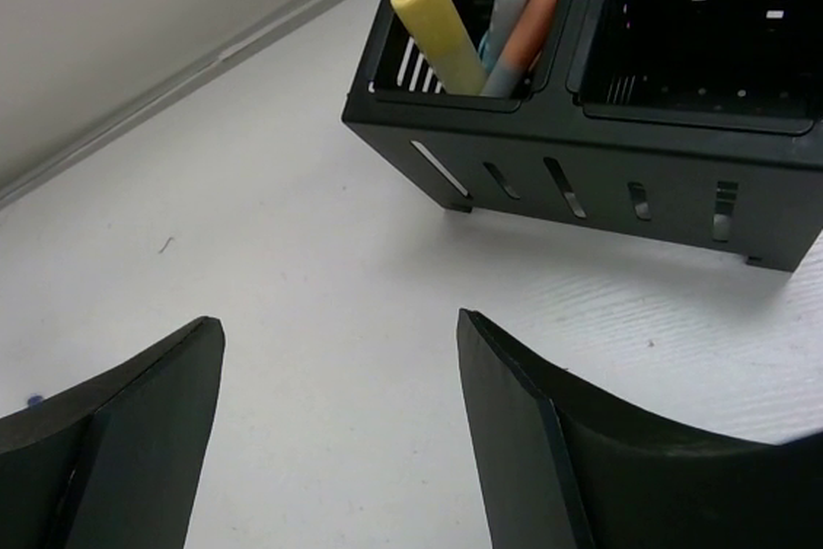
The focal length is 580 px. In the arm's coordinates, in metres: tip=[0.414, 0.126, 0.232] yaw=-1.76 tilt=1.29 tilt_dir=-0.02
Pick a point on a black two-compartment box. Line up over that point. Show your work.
Black two-compartment box: at (590, 176)
Spot straight below the gripper: (541, 401)
Error right in the picture ≈ 0.056 m
Error up in the picture ≈ 0.076 m
Picture right, in the arm's axes = (cos(yaw), sin(yaw)) = (cos(-1.76), sin(-1.76)) = (-0.188, -0.982)
Picture up, in the arm's axes = (-sin(yaw), cos(yaw)) = (0.982, -0.188)
Move = error right × picture right + error up × picture up = 0.056 × (-0.188, -0.982) + 0.076 × (0.982, -0.188) = (0.064, -0.069) m
Goal = tip + move = (0.414, 0.126) + (0.064, -0.069) = (0.478, 0.057) m
Length of the move = √(0.064² + (-0.069)²) = 0.094 m
Lined up before moving (within 0.02 m)? 0.094 ≥ 0.02, so no
